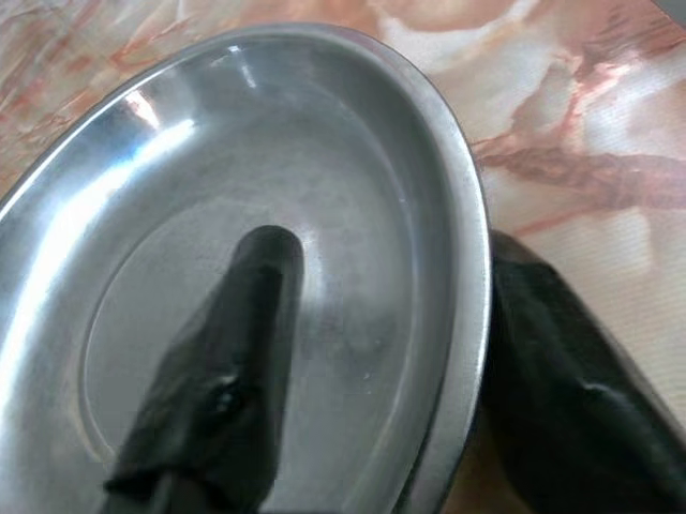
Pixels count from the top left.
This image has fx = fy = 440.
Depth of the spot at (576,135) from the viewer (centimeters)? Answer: approximately 11.1 centimeters
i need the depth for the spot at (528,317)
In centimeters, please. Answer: approximately 6.5 centimeters
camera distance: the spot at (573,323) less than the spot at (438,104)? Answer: yes
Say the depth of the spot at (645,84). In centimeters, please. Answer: approximately 10.9 centimeters
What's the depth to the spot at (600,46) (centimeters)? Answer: approximately 12.0 centimeters
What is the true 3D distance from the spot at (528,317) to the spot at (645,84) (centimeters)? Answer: approximately 8.3 centimeters
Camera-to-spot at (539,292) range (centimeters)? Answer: approximately 6.8 centimeters
